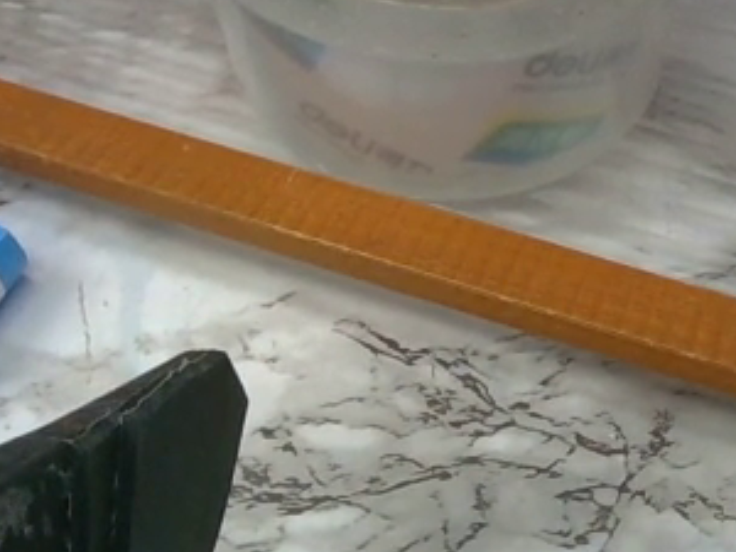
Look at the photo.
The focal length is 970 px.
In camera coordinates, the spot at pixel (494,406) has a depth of 21.3 cm.
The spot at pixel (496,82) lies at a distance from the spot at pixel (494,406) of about 7.1 cm.
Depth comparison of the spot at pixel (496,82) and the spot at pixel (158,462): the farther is the spot at pixel (496,82).
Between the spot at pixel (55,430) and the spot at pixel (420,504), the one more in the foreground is the spot at pixel (55,430).
